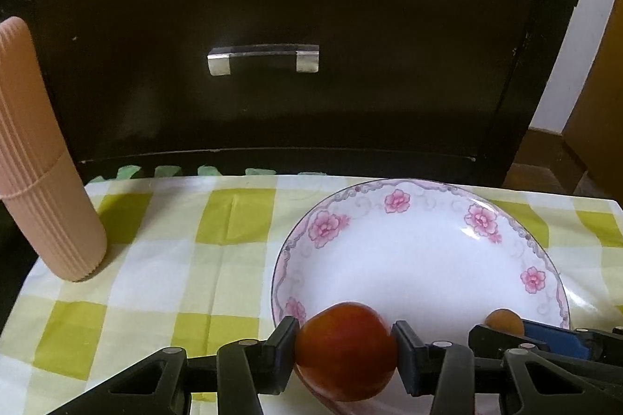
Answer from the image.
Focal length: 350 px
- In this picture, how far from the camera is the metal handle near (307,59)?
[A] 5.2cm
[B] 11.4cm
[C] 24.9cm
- [C] 24.9cm
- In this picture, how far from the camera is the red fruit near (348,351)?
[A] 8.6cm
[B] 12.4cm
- [B] 12.4cm
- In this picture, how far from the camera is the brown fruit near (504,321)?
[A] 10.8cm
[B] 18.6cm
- [B] 18.6cm
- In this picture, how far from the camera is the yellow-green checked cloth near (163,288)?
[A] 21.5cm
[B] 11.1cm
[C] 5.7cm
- [A] 21.5cm
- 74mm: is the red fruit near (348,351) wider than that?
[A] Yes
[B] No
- [B] No
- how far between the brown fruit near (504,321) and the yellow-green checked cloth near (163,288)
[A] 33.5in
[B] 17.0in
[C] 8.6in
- [C] 8.6in
